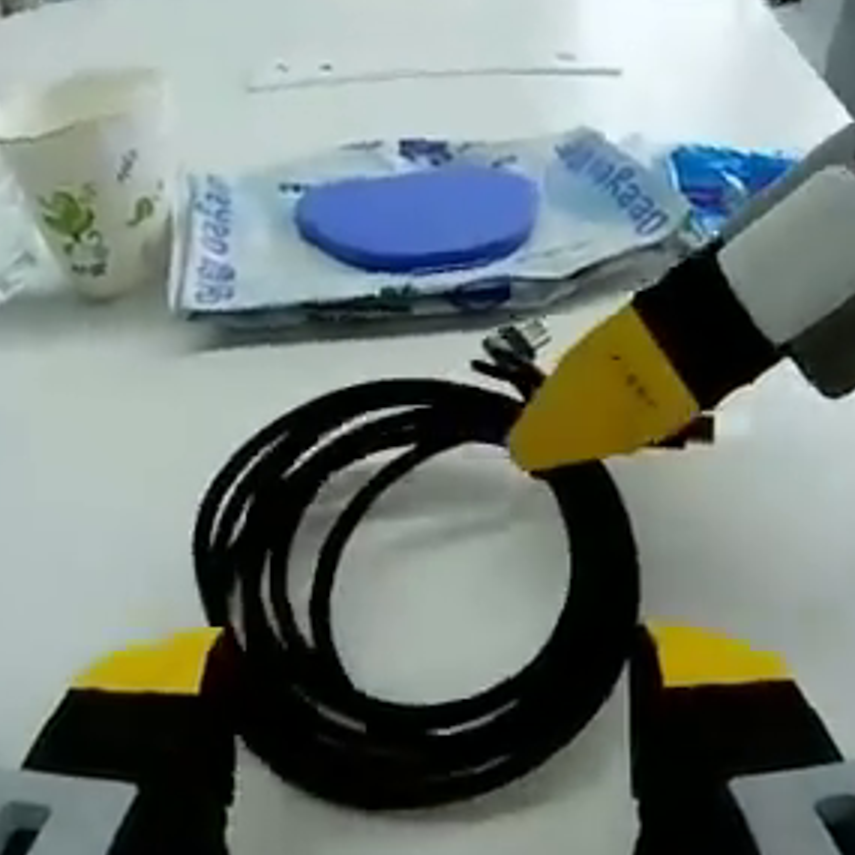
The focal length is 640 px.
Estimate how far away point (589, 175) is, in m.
0.288
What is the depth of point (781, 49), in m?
0.611
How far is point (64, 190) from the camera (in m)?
0.197
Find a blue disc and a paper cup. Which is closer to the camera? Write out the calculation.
Blue disc: pixel (463, 214), depth ~ 26.6 cm
Paper cup: pixel (85, 139), depth ~ 18.7 cm
Comparison: 18.7 < 26.6
Closer: paper cup
